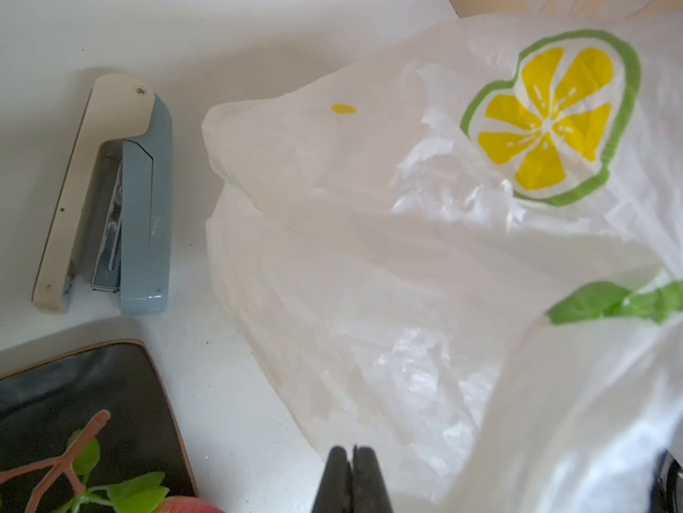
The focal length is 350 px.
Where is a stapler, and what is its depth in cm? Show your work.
Position in the image: (110, 231)
Opposite edges: (100, 290), (113, 73)
Span in the image = √((113 − 100)² + (290 − 73)²) = 217 px
Physical span ≈ 13.7 cm
Distance = focal length × physical span ÷ span in the image = 350 × 13.7 ÷ 217 = 22.1 cm
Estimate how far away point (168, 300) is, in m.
0.231
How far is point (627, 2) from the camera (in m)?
0.460
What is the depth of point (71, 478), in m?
0.174
